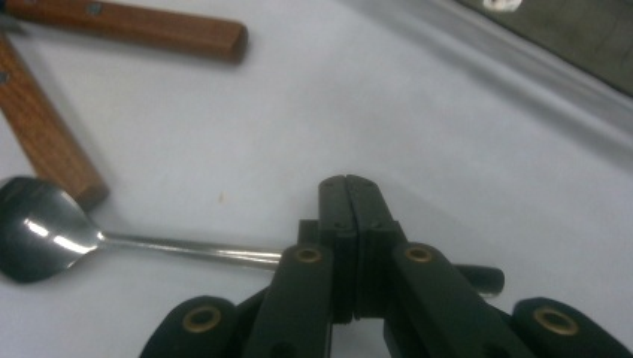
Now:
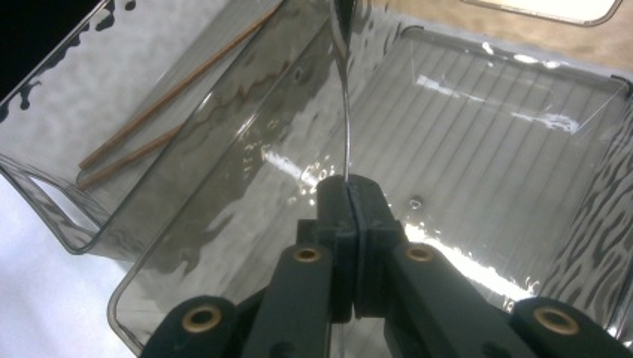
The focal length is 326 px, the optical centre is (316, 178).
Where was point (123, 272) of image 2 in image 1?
out of view
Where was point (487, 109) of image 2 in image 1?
out of view
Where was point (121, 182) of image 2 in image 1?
out of view
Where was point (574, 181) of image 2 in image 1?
out of view
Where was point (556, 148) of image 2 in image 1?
out of view
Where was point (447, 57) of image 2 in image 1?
out of view
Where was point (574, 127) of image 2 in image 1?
out of view
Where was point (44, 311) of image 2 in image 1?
out of view
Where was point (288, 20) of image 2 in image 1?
out of view
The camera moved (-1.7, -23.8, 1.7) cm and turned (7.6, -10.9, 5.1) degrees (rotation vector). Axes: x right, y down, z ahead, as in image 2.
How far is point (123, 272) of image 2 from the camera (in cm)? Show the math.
In image 1: out of view, so can't triangulate
Estimated depth: about 23.2 cm
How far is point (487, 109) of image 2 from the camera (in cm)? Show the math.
In image 1: out of view, so can't triangulate
Estimated depth: about 20.9 cm
